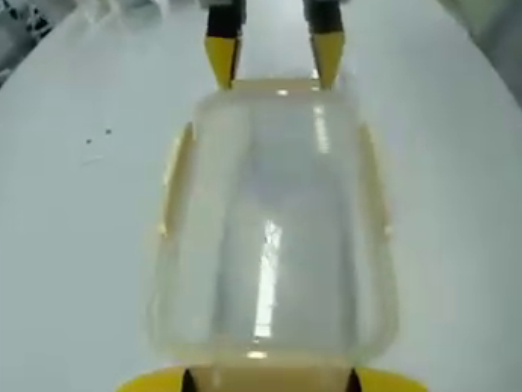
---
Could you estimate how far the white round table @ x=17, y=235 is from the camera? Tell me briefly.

About 34.3 cm from the camera.

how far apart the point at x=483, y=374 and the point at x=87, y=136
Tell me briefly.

Best guess: 55.0 cm.

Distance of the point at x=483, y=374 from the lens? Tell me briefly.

Somewhere near 18.2 cm.

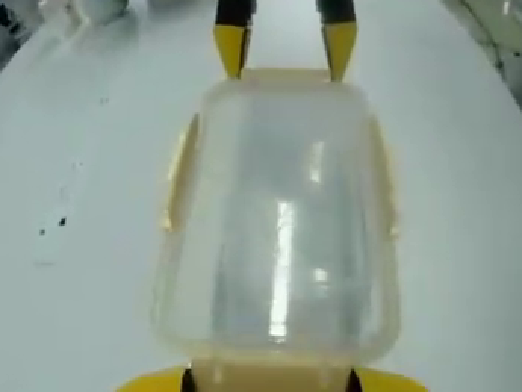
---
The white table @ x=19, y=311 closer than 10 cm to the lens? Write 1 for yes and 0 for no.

0

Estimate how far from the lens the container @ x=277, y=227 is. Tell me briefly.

22.1 cm from the camera.

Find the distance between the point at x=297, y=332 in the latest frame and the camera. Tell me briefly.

Estimated at 18.4 cm.

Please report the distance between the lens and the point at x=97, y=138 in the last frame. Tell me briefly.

Roughly 38.7 cm.

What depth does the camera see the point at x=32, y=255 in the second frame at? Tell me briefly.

About 30.3 cm.

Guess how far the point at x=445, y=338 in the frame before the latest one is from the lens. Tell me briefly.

Looks like 20.7 cm.

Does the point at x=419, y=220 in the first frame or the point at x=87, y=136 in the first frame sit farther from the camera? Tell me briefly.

the point at x=87, y=136 in the first frame

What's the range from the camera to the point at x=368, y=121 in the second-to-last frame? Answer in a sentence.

It's about 34.5 cm away.

